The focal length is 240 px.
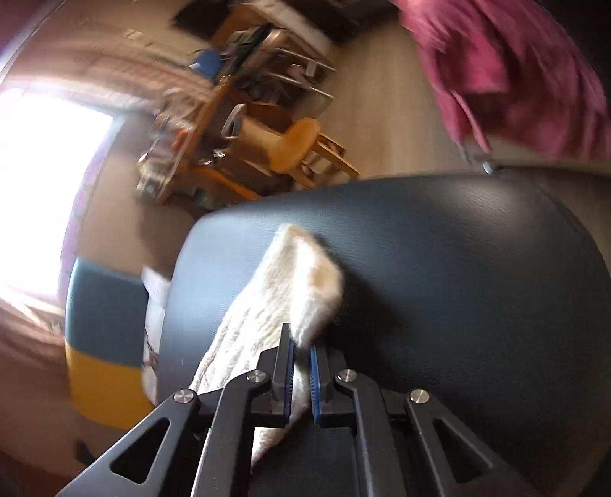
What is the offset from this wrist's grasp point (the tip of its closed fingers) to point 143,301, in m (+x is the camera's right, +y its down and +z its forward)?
(-0.678, 0.130, 0.713)

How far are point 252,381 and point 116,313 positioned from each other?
105.8 centimetres

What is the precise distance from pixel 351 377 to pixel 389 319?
0.155 ft

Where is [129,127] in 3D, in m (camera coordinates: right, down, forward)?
(-0.954, -0.750, 0.887)

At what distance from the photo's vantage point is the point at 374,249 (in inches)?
5.18

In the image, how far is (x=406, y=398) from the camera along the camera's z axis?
0.066 m

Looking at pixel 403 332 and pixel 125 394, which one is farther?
pixel 125 394

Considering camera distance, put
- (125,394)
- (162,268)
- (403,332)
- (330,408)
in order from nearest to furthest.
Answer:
(330,408) < (403,332) < (125,394) < (162,268)

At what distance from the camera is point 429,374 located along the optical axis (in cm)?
9.1

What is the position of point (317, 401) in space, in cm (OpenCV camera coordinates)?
(0.6, 4.8, 7.2)

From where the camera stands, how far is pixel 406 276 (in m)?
0.114

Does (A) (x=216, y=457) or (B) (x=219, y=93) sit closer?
(A) (x=216, y=457)

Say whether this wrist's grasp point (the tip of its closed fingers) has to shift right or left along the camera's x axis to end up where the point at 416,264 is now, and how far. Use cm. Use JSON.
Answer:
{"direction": "right", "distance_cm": 5.8}

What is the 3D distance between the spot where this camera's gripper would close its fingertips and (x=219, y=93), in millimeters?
1070

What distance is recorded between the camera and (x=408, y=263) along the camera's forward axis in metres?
0.115

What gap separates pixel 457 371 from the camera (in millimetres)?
82

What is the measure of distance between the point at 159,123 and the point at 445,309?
122.3 cm

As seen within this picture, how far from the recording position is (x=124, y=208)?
984mm

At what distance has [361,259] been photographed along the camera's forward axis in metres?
0.136

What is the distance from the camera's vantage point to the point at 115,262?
38.24 inches

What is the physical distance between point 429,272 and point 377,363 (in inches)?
2.10

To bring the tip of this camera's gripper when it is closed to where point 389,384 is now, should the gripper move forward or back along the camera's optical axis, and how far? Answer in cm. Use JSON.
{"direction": "back", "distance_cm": 2.6}

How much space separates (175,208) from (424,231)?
1.326 metres

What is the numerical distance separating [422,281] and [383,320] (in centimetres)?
2.9

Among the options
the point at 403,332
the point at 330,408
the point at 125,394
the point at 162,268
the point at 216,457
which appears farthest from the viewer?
the point at 162,268

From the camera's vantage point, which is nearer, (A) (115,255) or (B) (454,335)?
(B) (454,335)

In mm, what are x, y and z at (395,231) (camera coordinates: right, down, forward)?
(53, -17, 124)
